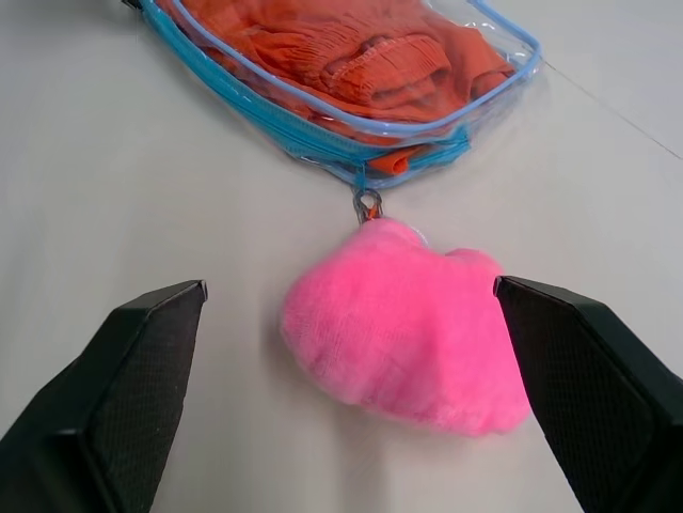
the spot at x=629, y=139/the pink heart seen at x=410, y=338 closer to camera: pink heart seen at x=410, y=338
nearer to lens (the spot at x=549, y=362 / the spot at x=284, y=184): spot at x=549, y=362
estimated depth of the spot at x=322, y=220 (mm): 218
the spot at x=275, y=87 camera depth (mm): 215
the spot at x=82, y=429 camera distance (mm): 53
